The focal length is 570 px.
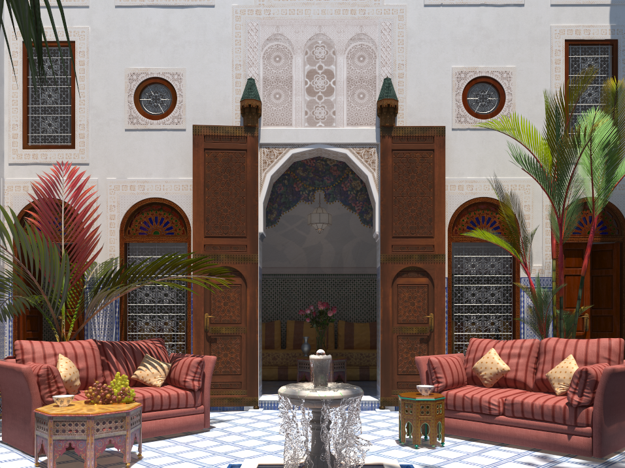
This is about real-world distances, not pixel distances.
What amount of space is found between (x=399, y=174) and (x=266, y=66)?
1540 millimetres

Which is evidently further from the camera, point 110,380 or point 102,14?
point 102,14

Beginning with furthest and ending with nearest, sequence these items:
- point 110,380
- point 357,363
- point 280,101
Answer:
point 357,363, point 280,101, point 110,380

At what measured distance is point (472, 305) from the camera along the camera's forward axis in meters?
7.35

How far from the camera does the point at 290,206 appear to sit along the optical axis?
5.51 m

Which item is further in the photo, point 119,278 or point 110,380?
point 119,278

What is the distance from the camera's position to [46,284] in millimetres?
4059

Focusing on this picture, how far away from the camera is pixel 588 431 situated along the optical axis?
316 centimetres

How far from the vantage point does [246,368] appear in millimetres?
4956

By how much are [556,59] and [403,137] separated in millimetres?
1542

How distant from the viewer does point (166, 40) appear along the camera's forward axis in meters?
5.47

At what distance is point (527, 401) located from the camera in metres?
3.44

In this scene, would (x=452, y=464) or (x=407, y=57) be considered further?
(x=407, y=57)

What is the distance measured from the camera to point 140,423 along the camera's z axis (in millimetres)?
3227

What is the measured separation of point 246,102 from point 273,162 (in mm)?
555

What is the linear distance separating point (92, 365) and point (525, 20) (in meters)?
4.70

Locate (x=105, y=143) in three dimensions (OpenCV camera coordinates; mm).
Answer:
(-1858, -795, 5341)

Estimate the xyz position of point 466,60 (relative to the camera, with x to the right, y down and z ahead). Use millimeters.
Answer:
(1379, -1534, 5405)

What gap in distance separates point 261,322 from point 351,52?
2568 millimetres

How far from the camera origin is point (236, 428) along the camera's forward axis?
4.13 m

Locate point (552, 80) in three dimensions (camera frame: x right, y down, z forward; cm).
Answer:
(214, -135, 536)

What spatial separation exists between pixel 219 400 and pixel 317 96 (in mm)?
2843

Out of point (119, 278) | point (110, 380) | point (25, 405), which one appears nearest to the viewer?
point (25, 405)
